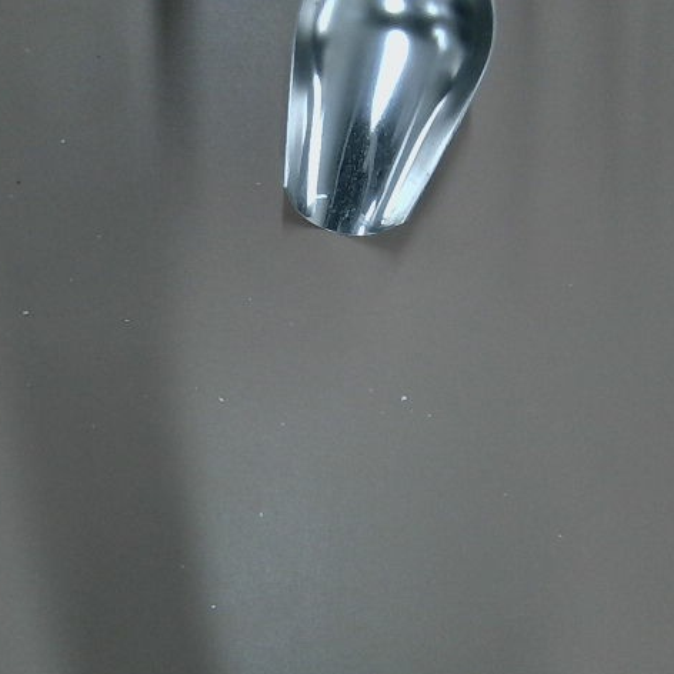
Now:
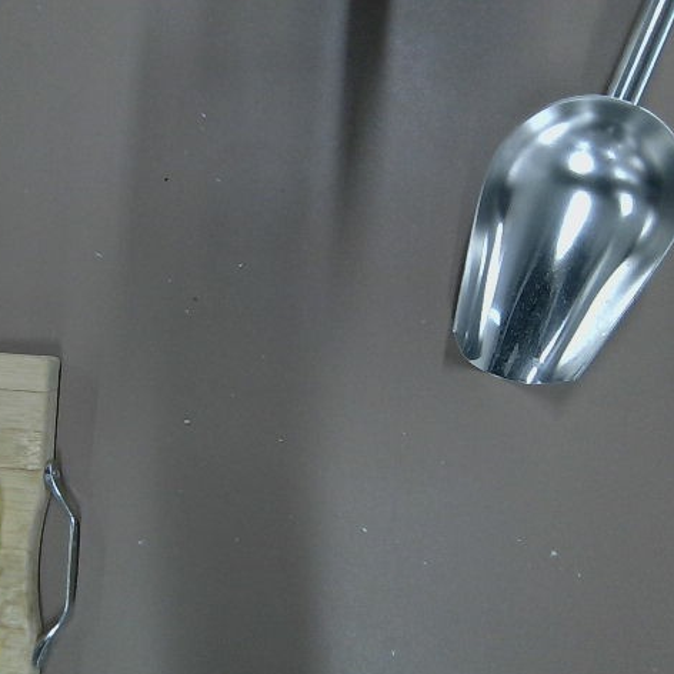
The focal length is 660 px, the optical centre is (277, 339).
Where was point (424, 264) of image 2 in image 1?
[254, 125]
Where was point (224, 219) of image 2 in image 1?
[39, 92]
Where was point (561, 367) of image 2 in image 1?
[391, 215]
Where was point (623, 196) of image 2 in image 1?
[439, 32]
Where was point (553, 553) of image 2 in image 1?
[402, 398]
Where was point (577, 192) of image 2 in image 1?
[392, 33]
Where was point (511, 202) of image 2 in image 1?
[326, 53]
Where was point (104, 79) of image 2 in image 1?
out of view
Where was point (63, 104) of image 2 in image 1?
out of view
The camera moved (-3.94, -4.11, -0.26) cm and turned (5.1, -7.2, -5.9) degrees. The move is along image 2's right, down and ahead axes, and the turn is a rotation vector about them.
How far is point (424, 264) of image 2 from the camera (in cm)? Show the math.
Same point in image 1: (254, 125)
Lens distortion: small
Corrected for the turn = (254, 125) rotated by (-5.1, 7.2, 5.9) degrees = (355, 190)
Shift in y = 190 - 264 = -74 px
Pixels from centre = 190 - 339 = -149 px
Depth = (focal length * move down - pixels from centre * move ahead) / shift = (660 * (-4.11) - (-149) * (-0.26)) / (-74) = (-2712.6 - 38.74) / (-74) = -2751.34 / (-74) = 37.2 cm
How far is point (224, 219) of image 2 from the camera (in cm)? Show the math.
Same point in image 1: (39, 92)
Lens distortion: small
Corrected for the turn = (39, 92) rotated by (-5.1, 7.2, 5.9) degrees = (156, 147)
Shift in y = 147 - 219 = -72 px
Pixels from centre = 147 - 339 = -192 px
Depth = (focal length * move down - pixels from centre * move ahead) / shift = (660 * (-4.11) - (-192) * (-0.26)) / (-72) = (-2712.6 - 49.92) / (-72) = -2762.52 / (-72) = 38.4 cm
